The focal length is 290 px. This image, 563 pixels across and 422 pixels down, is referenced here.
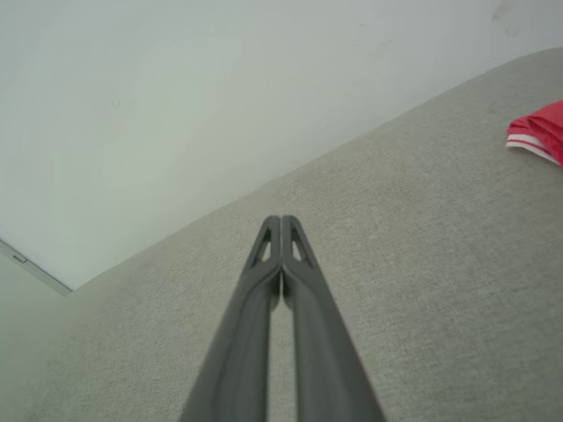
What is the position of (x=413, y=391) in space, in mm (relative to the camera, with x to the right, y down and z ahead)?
(74, 102, 161)

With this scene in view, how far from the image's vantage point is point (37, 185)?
762 mm

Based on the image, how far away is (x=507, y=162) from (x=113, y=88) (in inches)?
27.89

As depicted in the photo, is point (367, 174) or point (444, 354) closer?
point (444, 354)

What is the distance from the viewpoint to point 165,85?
1.976ft

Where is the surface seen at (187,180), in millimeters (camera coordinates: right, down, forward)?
(-240, -79, 724)

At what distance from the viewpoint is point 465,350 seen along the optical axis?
16.2 centimetres

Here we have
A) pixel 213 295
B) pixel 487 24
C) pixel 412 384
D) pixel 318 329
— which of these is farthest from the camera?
pixel 487 24

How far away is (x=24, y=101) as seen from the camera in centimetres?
63.4

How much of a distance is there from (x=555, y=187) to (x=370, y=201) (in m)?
0.140

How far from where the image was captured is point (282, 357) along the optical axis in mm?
214

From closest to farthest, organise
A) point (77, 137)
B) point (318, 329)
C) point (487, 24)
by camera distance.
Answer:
1. point (318, 329)
2. point (487, 24)
3. point (77, 137)

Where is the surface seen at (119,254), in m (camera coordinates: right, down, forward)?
(-0.509, 0.137, 0.890)

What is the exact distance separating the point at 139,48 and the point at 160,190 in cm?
33.3

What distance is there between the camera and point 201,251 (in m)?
0.406

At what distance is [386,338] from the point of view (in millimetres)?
188

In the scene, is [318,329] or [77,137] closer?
[318,329]

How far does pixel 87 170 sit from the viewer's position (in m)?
0.728

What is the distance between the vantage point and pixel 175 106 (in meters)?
0.626

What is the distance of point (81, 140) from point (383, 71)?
0.709 metres

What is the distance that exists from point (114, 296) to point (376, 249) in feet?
1.389

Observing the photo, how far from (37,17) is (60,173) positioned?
14.32 inches
